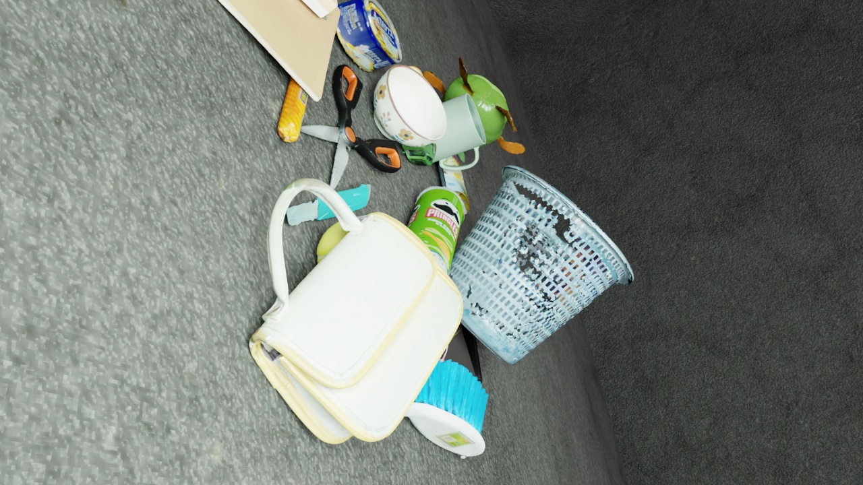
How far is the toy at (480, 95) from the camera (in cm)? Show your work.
Opposite edges: (432, 72), (507, 152)
Actual size across the view ≈ 19.4 cm
Apparent size = √((507 − 432)² + (152 − 72)²) = 110 px
Focal length ≈ 620 px
Depth = focal length × actual size ÷ apparent size = 620 × 19.4 ÷ 110 = 109.3 cm
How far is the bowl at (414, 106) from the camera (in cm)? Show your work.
Opposite edges: (410, 66), (410, 146)
Actual size across the view ≈ 11.0 cm
Apparent size = 146 − 66 = 80 px
Depth = focal length × actual size ÷ apparent size = 620 × 11.0 ÷ 80 = 85.2 cm
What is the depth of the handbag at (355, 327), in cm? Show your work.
Opposite edges: (406, 225), (293, 413)
Actual size across the view ≈ 16.6 cm
Apparent size = √((406 − 293)² + (413 − 225)²) = 219 px
Depth = focal length × actual size ÷ apparent size = 620 × 16.6 ÷ 219 = 47.0 cm
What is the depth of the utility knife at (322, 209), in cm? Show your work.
Opposite edges: (286, 218), (370, 192)
Actual size across the view ≈ 8.7 cm
Apparent size = √((370 − 286)² + (218 − 192)²) = 88 px
Depth = focal length × actual size ÷ apparent size = 620 × 8.7 ÷ 88 = 61.3 cm
